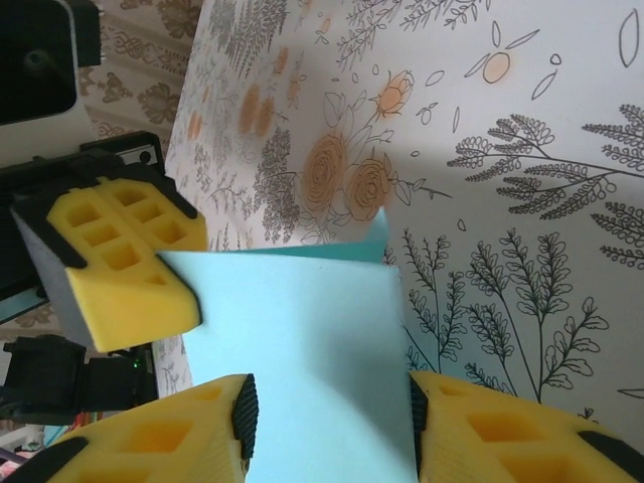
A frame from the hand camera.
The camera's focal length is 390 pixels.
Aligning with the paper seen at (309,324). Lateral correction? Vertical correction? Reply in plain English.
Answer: Centering the claw on the paper seen at (309,324) means moving it 0.005 m to the left and 0.013 m up.
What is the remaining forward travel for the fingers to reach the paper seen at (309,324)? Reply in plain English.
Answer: In the pointing direction, the distance still to close between the jaws and the paper seen at (309,324) is 0.008 m.
